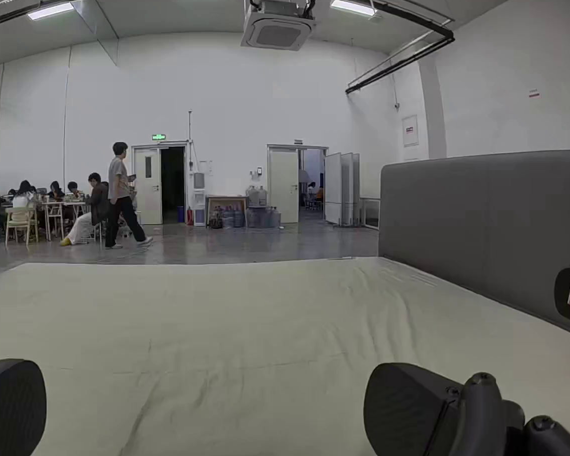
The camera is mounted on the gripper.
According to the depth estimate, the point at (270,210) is 6.79 m from the camera.
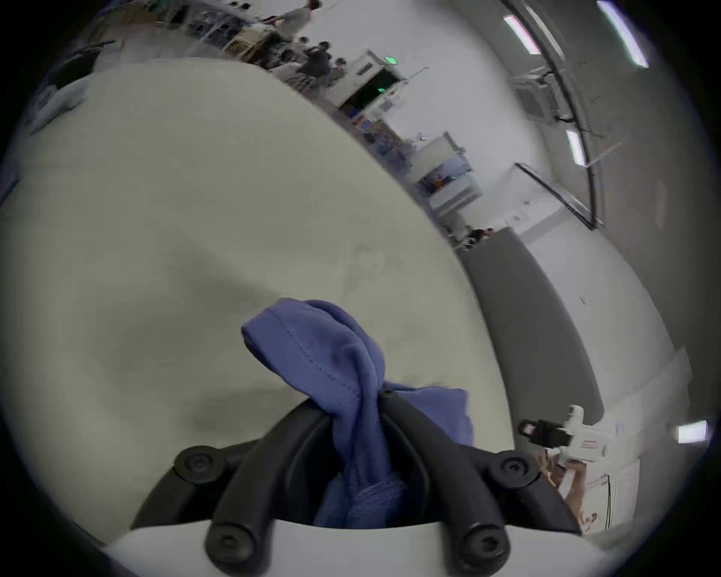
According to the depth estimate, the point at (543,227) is 5.99 m from the camera.
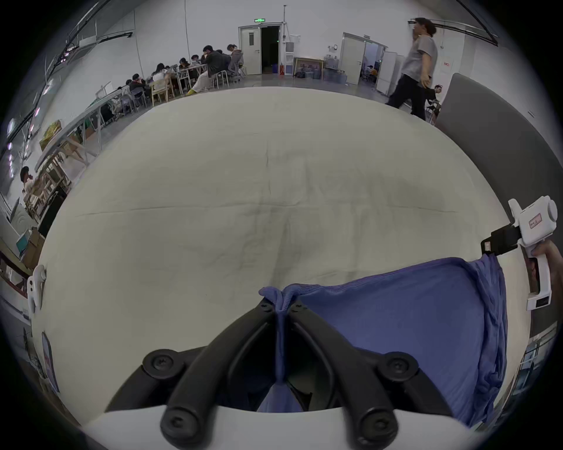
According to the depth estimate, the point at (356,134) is 0.37 m from the camera.
